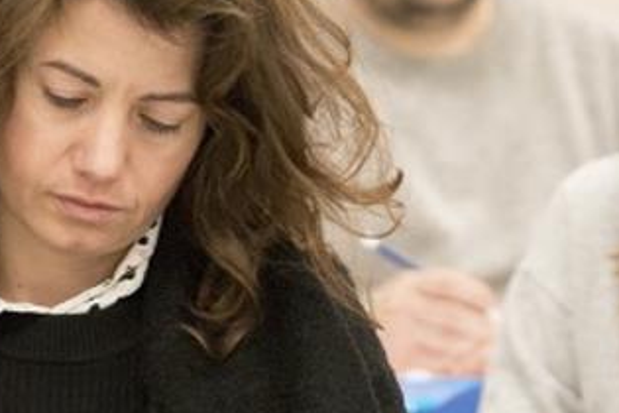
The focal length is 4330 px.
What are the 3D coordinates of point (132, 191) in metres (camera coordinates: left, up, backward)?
(0.16, 0.01, -3.92)

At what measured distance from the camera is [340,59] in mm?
4121

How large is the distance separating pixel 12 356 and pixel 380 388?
35 centimetres

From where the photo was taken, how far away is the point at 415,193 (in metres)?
7.87

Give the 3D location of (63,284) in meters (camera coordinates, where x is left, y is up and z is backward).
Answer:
(0.23, -0.07, -4.14)

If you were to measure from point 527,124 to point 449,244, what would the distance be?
1.21ft

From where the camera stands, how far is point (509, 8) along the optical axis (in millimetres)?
8235

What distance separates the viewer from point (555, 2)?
835cm

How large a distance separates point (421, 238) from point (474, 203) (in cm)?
18

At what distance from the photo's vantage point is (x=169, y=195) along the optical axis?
405 centimetres

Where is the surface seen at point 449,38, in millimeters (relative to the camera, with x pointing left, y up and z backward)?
(-264, 317, -8175)

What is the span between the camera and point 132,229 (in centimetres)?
402

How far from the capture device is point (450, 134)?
316 inches

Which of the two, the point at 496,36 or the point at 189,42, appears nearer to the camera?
the point at 189,42

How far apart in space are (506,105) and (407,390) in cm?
199

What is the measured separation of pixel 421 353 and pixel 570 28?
4.95 ft

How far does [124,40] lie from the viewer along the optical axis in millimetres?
3912

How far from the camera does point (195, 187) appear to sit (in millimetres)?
4119

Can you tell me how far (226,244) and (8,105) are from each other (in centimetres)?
27

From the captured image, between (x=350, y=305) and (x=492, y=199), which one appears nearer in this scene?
(x=350, y=305)

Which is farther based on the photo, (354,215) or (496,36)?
(496,36)
